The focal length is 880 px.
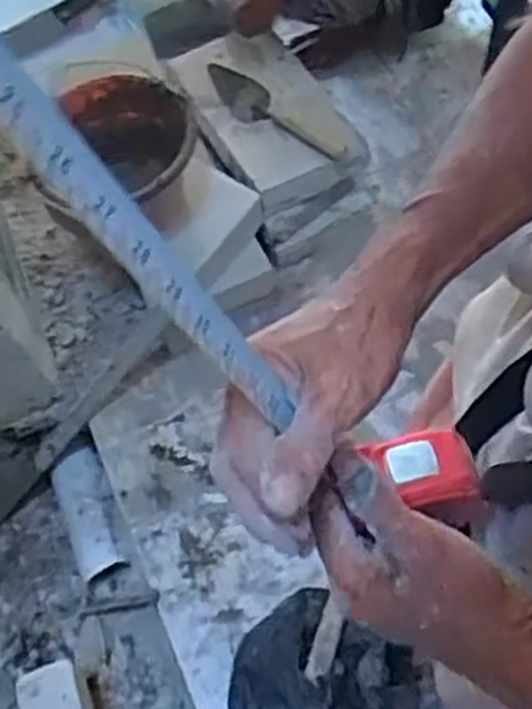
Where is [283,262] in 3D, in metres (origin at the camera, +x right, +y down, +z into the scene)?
(0.031, -0.161, 1.522)

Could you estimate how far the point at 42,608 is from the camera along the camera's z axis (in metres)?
1.523

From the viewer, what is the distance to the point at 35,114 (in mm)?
240

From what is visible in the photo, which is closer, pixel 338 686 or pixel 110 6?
pixel 338 686

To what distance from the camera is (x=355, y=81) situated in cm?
165.4

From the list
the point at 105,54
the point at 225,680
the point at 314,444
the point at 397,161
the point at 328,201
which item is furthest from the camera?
the point at 105,54

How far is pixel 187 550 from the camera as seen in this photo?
1412mm

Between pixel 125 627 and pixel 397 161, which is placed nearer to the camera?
pixel 125 627

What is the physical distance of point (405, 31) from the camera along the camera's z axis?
1.667 meters

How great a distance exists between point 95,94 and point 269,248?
15.30 inches

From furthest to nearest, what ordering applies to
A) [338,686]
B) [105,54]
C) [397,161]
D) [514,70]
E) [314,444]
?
[105,54]
[397,161]
[338,686]
[514,70]
[314,444]

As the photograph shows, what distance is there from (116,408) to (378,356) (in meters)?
1.129

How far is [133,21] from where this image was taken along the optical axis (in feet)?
5.742

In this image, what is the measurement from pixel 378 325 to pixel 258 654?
0.929m

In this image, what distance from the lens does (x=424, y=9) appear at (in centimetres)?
165.6

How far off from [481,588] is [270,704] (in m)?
0.843

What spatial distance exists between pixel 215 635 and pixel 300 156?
2.402 ft

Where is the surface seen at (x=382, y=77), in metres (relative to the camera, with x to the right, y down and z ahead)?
(0.231, -0.547, 1.679)

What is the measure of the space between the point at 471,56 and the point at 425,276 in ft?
4.889

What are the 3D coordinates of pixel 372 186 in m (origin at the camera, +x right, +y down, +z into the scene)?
(0.200, -0.316, 1.619)

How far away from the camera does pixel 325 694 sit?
1.183 metres

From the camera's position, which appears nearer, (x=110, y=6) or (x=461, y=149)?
(x=461, y=149)

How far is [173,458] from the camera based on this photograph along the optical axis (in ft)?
4.824
